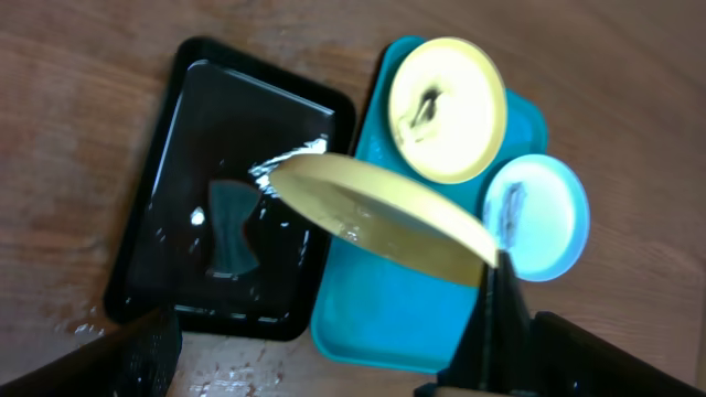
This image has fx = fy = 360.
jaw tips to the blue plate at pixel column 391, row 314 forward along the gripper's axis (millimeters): 275
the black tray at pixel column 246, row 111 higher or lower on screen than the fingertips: higher
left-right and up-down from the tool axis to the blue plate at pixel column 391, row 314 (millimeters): right: 48, down: 262
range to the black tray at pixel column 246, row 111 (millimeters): 380
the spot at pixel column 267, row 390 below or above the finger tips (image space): below
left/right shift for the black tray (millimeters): left: 114
